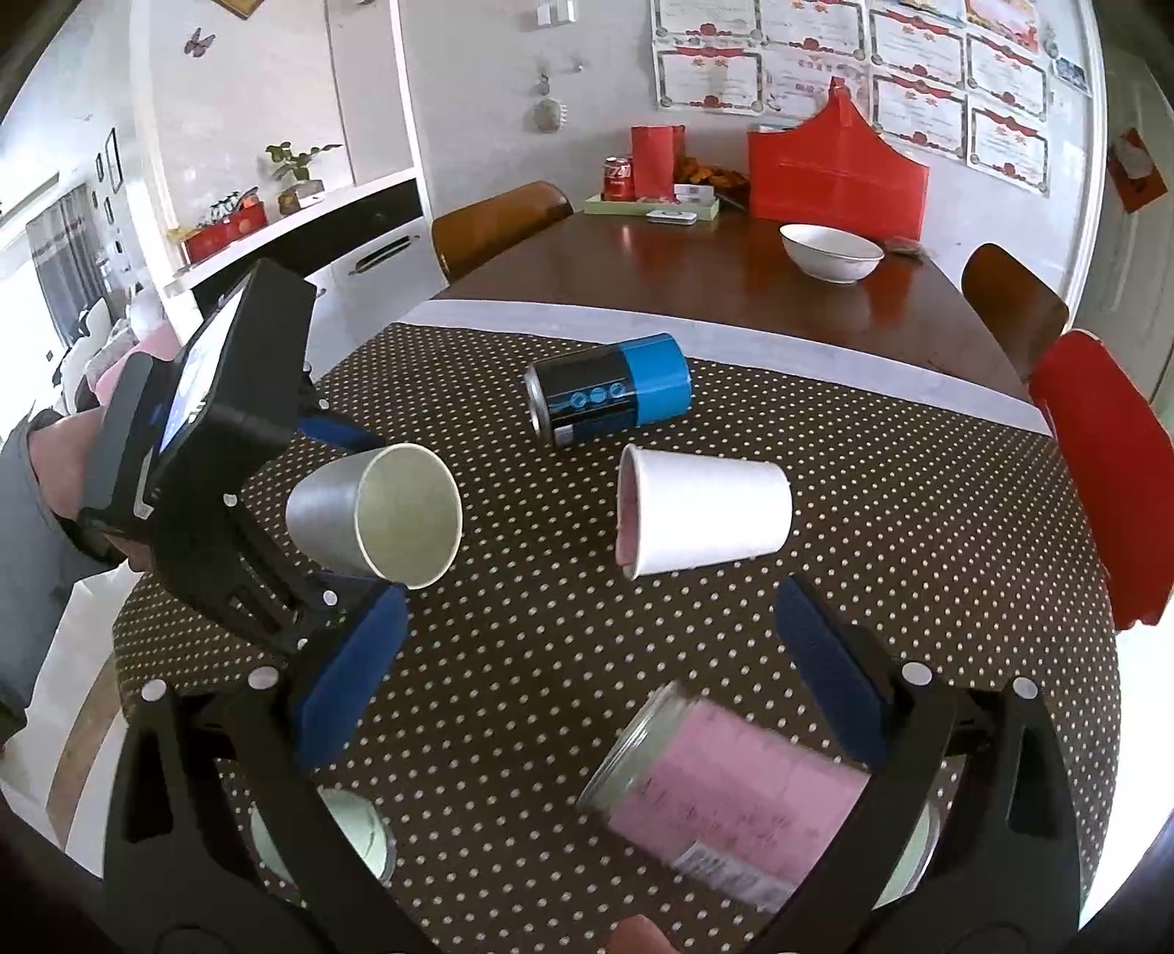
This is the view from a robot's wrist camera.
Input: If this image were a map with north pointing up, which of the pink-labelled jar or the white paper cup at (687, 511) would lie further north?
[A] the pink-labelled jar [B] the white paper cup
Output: B
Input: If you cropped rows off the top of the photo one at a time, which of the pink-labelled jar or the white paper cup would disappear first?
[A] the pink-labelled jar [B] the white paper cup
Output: B
